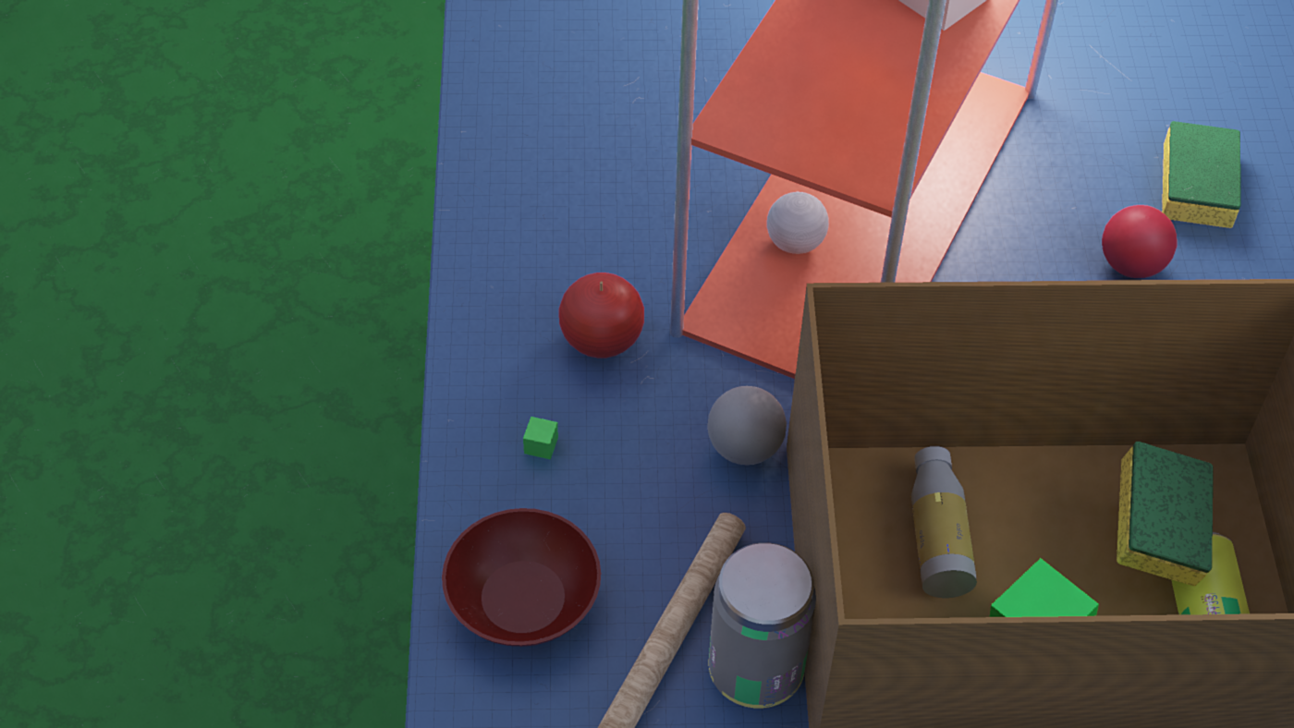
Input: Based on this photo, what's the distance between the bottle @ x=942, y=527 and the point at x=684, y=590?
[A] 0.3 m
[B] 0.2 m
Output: [B] 0.2 m
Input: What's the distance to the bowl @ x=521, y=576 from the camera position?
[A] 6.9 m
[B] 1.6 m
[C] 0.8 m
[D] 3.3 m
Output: [B] 1.6 m
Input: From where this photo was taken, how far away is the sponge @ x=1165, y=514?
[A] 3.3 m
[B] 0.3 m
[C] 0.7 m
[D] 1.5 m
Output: [D] 1.5 m
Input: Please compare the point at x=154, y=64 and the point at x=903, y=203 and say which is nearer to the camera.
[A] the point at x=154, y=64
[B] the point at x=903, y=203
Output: [B] the point at x=903, y=203
